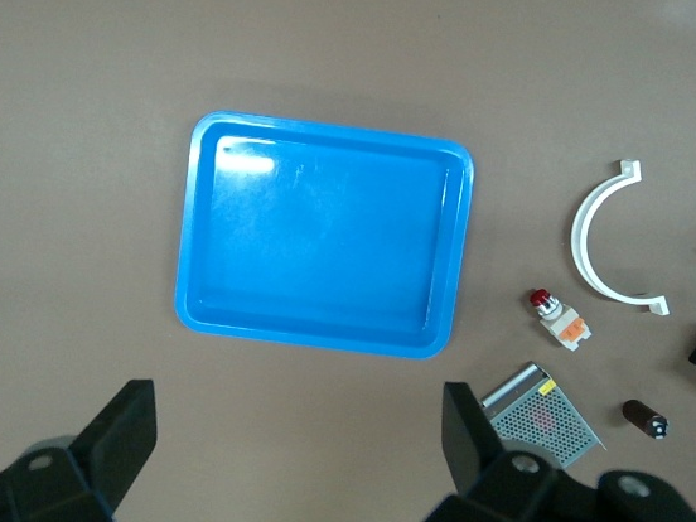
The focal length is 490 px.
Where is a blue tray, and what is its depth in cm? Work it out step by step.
Location: (323, 231)
Opposite edges: (182, 218), (461, 253)
Apparent size = √((461 − 182)² + (253 − 218)²) = 281 px
Real size ≈ 33.5 cm
Depth = focal length × real size / apparent size = 490 × 33.5 / 281 = 58.4 cm
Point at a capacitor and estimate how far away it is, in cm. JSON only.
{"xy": [637, 411], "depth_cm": 61.4}
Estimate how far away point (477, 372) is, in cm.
62.8
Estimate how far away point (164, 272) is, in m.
0.61
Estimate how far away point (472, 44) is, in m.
0.59
